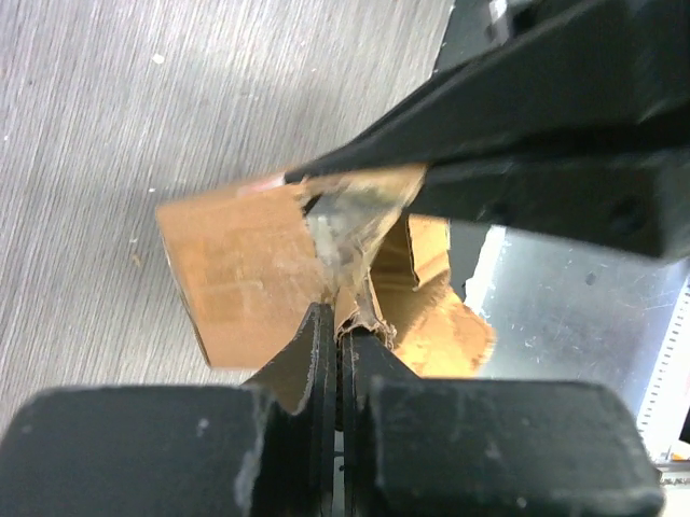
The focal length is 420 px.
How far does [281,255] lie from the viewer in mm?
151

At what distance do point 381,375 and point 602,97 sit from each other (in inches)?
2.72

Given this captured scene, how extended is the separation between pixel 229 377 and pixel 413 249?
182 mm

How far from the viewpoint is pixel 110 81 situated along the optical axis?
0.819ft

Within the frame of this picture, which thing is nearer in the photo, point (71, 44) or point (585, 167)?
point (585, 167)

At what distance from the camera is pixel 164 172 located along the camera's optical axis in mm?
270

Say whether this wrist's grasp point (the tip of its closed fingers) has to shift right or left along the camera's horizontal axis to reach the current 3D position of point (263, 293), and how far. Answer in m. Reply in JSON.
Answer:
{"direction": "left", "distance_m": 0.028}

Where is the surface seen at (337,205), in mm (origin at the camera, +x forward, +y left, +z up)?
(137, 3, 18)

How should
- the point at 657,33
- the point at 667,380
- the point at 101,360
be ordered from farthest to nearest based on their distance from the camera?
1. the point at 667,380
2. the point at 101,360
3. the point at 657,33

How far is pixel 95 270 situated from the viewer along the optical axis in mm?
263

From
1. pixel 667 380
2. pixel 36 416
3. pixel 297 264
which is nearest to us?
pixel 36 416

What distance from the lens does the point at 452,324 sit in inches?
8.47

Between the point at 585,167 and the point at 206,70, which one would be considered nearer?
the point at 585,167

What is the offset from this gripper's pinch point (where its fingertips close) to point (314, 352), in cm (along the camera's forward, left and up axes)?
(-5.3, 0.4, -0.3)

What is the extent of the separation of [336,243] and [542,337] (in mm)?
389

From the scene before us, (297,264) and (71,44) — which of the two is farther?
(71,44)

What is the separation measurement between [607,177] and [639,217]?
0.033ft

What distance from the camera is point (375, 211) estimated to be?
0.129m

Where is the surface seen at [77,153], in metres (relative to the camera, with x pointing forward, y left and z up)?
(0.249, 0.160, 0.064)

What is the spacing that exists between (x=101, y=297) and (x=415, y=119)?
237 millimetres

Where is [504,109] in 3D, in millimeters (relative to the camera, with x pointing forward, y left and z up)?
(100, -38, 36)

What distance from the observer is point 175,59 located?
10.32 inches

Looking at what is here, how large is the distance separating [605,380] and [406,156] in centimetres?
52.3

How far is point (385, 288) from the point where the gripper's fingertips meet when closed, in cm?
7.5

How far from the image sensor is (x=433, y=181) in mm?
121

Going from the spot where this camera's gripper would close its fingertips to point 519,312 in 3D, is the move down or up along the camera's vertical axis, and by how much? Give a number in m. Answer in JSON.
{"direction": "down", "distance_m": 0.035}

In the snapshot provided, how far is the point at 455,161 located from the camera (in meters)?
0.118
